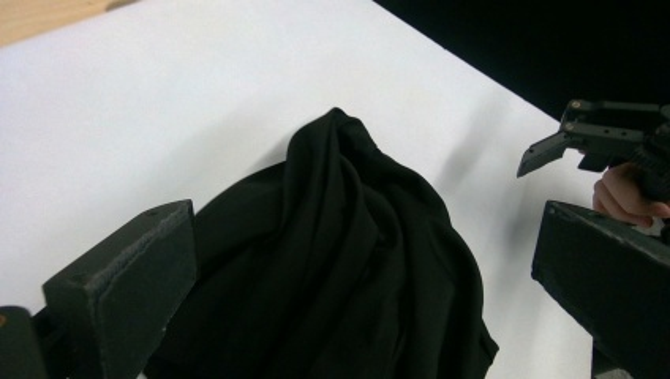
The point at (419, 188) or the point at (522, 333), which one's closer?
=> the point at (419, 188)
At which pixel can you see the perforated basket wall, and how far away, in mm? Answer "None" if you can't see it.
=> None
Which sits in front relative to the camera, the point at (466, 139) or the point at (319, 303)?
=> the point at (319, 303)
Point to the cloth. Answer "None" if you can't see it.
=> (340, 261)
